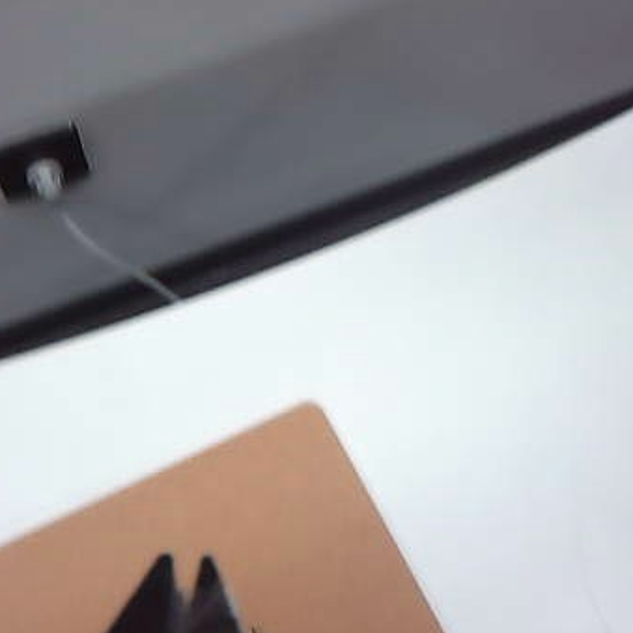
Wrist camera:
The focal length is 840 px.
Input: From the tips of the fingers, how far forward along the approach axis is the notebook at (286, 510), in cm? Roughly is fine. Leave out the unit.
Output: 20
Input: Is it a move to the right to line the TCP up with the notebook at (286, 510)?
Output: Yes
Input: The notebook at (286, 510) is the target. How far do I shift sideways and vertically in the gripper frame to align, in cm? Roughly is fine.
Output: 2 to the right; 19 down
